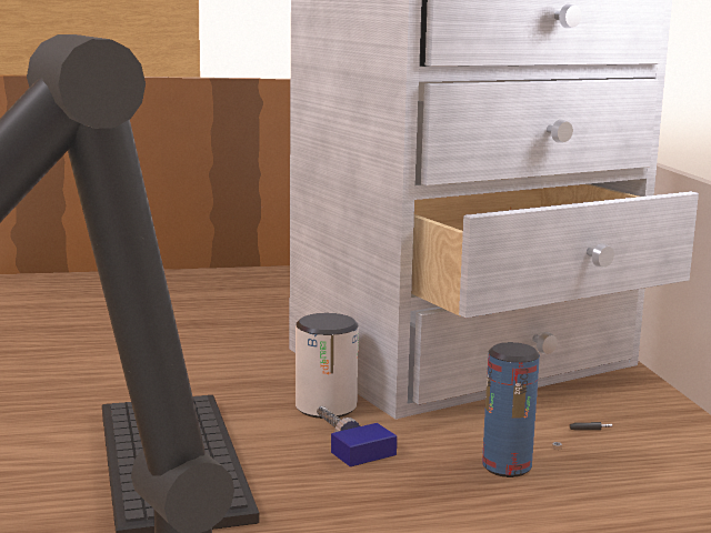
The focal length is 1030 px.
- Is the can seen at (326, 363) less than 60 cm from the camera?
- no
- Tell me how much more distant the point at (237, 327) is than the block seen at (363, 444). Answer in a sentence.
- The extra depth of the point at (237, 327) over the block seen at (363, 444) is 45 cm.
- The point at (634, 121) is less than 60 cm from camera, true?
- no
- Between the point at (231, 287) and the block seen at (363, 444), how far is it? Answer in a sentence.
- Measured in 3D, the distance from the block seen at (363, 444) to the point at (231, 287) is 71 cm.
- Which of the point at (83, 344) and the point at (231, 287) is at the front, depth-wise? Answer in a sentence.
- Looking at the point at (83, 344) and the point at (231, 287), what sits nearer the lens is the point at (83, 344).
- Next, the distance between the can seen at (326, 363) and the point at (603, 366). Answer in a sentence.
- The 3D distance between the can seen at (326, 363) and the point at (603, 366) comes to 41 cm.
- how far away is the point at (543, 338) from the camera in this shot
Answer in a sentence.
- The z-distance from the camera to the point at (543, 338) is 126 cm.
